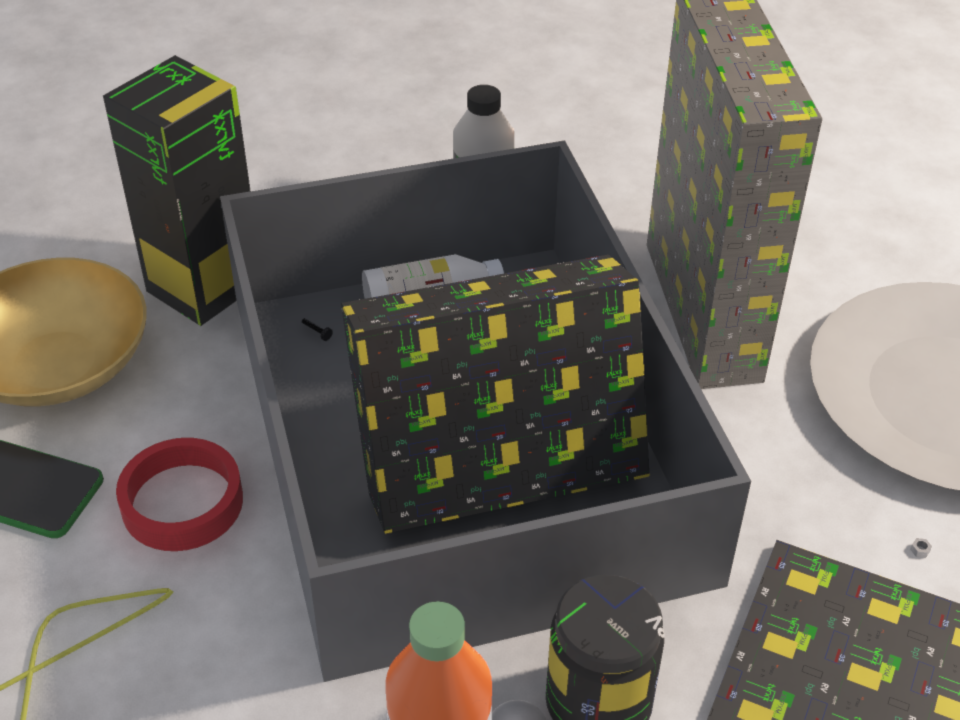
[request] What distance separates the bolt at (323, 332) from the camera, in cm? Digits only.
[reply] 116.9
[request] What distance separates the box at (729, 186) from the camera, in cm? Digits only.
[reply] 100.0
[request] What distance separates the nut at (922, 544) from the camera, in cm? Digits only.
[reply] 102.6
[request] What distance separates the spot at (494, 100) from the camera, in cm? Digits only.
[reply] 119.9
